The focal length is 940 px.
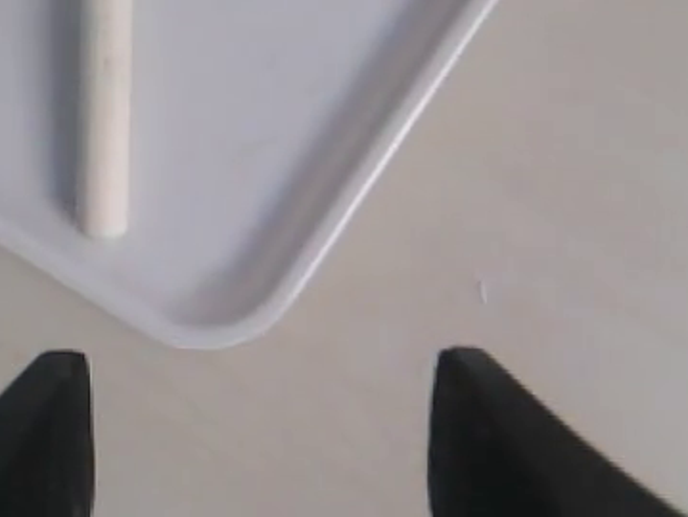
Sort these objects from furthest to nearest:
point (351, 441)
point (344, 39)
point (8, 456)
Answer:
point (351, 441) → point (344, 39) → point (8, 456)

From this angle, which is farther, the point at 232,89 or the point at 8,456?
the point at 232,89

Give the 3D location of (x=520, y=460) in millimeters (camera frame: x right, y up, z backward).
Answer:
(16, -19, -93)

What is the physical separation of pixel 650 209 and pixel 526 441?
0.189 m

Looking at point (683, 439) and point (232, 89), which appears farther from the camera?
point (683, 439)

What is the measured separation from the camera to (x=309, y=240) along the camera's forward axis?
26.8 centimetres

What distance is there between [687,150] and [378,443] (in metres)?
0.118

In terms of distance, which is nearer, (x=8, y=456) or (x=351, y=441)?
(x=8, y=456)

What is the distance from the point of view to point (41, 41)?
255mm

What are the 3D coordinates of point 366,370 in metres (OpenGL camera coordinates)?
(0.006, -0.032, -0.276)

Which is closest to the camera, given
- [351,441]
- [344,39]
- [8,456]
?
[8,456]

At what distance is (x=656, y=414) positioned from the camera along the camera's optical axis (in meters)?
0.281

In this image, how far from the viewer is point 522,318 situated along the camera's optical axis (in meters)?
0.274

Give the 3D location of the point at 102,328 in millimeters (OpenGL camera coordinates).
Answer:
(-70, -20, -272)

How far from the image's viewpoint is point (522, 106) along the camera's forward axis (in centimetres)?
26.3

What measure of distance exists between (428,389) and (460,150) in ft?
0.226

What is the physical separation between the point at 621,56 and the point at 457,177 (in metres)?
0.055

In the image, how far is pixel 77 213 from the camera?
26.5cm

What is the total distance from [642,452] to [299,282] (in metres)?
0.107

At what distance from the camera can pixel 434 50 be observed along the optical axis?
0.850ft

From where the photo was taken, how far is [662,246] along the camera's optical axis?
0.272m

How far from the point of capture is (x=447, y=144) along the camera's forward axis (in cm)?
26.4

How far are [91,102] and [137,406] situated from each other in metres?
0.089
